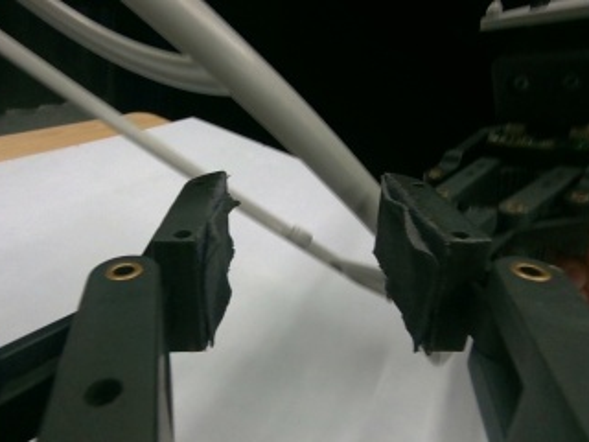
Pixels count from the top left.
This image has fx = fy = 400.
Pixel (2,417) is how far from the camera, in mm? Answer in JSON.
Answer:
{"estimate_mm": 60}
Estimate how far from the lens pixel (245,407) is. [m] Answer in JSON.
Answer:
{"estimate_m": 0.208}
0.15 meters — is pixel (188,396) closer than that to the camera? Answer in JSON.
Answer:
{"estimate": false}
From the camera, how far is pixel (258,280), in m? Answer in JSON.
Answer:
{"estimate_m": 0.302}
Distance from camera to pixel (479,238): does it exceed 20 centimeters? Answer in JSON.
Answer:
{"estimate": false}
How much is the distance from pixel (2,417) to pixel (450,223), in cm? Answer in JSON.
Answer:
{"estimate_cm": 9.0}
